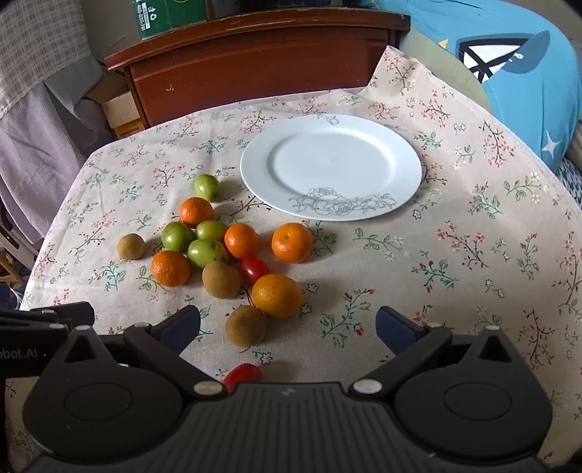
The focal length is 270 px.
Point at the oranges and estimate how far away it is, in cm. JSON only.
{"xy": [292, 242], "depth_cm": 21.0}
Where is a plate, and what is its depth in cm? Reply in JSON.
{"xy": [408, 171], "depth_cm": 27.1}
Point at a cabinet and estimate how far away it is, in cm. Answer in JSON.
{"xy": [254, 62], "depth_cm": 35.5}
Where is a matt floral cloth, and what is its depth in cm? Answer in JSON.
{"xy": [455, 254], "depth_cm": 21.1}
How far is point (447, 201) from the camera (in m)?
0.25
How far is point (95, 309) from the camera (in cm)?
20.6
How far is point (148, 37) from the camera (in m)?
0.28
